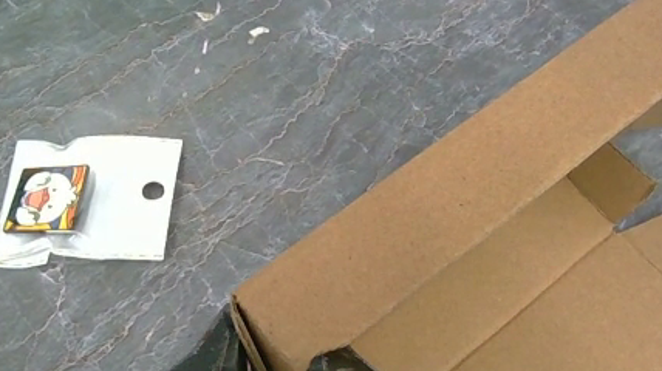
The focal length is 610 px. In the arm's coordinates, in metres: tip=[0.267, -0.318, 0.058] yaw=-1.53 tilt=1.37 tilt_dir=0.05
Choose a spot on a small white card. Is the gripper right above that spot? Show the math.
Small white card: pixel (126, 203)
Where the gripper would land: (275, 321)
Offset right in the image ≈ -0.055 m
Offset up in the image ≈ 0.059 m
Image right, in the arm's axes = (cos(yaw), sin(yaw)) = (cos(-1.53), sin(-1.53)) = (0.041, -0.999)
Image up, in the arm's axes = (-sin(yaw), cos(yaw)) = (0.999, 0.041)
Move = offset right * image right + offset up * image up = -0.055 * (0.041, -0.999) + 0.059 * (0.999, 0.041) = (0.057, 0.057) m
Target = tip + move = (0.267, -0.318) + (0.057, 0.057) = (0.324, -0.261) m
Distance to move = sqrt(0.057^2 + 0.057^2) = 0.081 m
Lined up (within 0.02 m)? 0.081 >= 0.02, so no
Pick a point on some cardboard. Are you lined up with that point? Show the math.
Cardboard: pixel (480, 279)
Where the gripper would land: (275, 321)
Offset right in the image ≈ 0.063 m
Offset up in the image ≈ 0.029 m
Image right, in the arm's axes = (cos(yaw), sin(yaw)) = (cos(-1.53), sin(-1.53)) = (0.041, -0.999)
Image up, in the arm's axes = (-sin(yaw), cos(yaw)) = (0.999, 0.041)
Move = offset right * image right + offset up * image up = 0.063 * (0.041, -0.999) + 0.029 * (0.999, 0.041) = (0.032, -0.062) m
Target = tip + move = (0.267, -0.318) + (0.032, -0.062) = (0.299, -0.380) m
Distance to move = sqrt(0.032^2 + (-0.062)^2) = 0.070 m
Lined up (within 0.02 m)? 0.070 >= 0.02, so no
